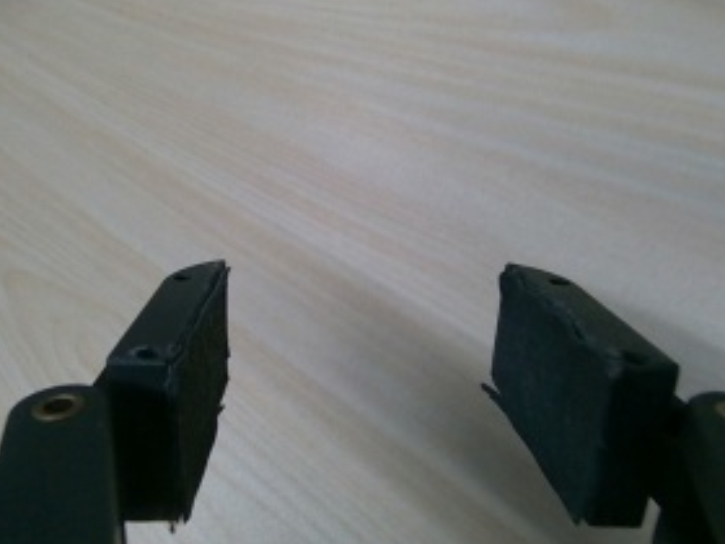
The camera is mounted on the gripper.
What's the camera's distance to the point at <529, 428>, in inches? About 3.6 in from the camera.
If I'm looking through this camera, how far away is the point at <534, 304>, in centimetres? Estimated at 8.9 cm.
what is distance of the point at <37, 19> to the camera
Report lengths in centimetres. 26.7 cm or so.
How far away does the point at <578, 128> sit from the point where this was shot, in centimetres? Looks like 15.6 cm.
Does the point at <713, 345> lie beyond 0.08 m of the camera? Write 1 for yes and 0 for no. 1
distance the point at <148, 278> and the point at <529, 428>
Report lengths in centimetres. Best guess: 13.5 cm.
